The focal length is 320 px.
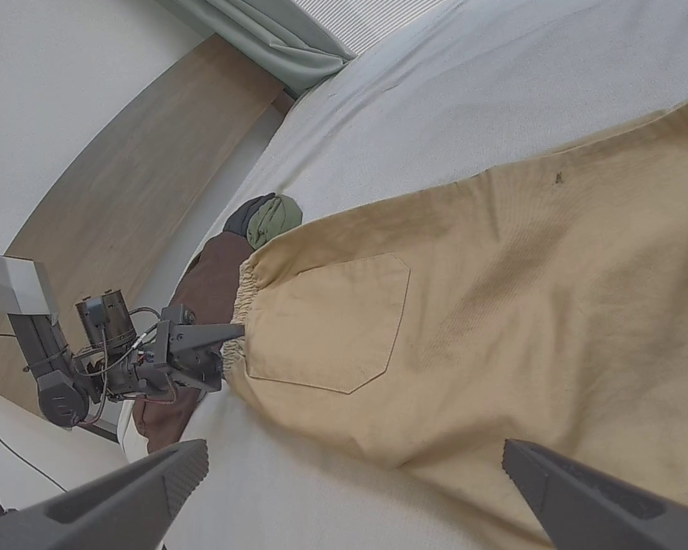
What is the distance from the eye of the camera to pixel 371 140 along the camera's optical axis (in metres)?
0.494

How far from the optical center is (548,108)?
0.831ft

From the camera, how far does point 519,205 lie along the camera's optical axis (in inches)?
8.06

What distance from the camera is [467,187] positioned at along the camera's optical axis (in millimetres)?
243

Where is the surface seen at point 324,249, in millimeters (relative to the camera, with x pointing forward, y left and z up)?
(321, 20, 25)

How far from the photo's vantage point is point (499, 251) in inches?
7.88

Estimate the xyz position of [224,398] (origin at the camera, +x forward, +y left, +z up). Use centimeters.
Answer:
(38.6, 15.4, -15.7)

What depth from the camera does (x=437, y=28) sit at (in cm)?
65.3

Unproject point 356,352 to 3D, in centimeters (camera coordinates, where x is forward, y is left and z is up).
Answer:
(23.2, -0.9, -5.7)

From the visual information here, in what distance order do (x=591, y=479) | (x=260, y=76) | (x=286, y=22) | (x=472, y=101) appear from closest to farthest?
1. (x=591, y=479)
2. (x=472, y=101)
3. (x=286, y=22)
4. (x=260, y=76)

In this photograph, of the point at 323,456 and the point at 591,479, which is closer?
the point at 591,479

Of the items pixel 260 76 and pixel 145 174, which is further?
pixel 260 76

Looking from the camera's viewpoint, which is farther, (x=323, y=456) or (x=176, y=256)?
(x=176, y=256)

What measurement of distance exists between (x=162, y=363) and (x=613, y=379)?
351mm

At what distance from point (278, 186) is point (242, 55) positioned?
954mm

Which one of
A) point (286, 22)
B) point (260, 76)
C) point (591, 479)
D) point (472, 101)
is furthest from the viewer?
point (260, 76)

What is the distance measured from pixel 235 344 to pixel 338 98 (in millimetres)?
743

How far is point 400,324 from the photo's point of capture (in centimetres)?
22.7

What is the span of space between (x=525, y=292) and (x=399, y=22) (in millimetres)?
1343

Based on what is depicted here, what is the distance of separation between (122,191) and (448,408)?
3.526ft

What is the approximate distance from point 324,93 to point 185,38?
707 millimetres

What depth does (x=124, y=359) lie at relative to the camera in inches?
12.43

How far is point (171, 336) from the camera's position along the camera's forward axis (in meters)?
0.303
